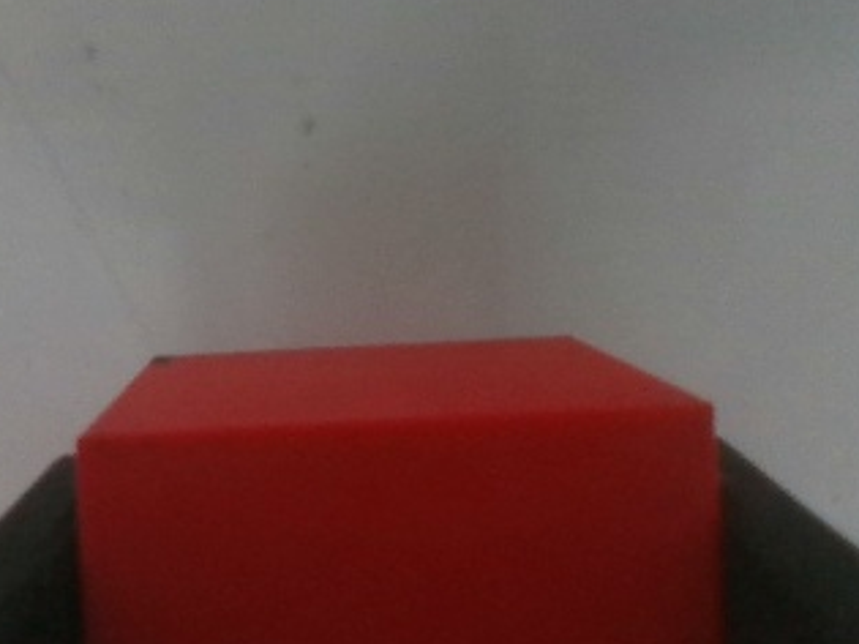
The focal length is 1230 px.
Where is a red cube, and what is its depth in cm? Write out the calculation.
Location: (402, 525)
Edge pixels: (80, 529), (718, 529)
Span in the image = 718 - 80 = 638 px
Actual span ≈ 5.2 cm
Depth = focal length * actual span / span in the image = 1230 * 5.2 / 638 = 10.0 cm
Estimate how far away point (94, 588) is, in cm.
10.1
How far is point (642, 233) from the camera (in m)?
0.168
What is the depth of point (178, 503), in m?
0.103
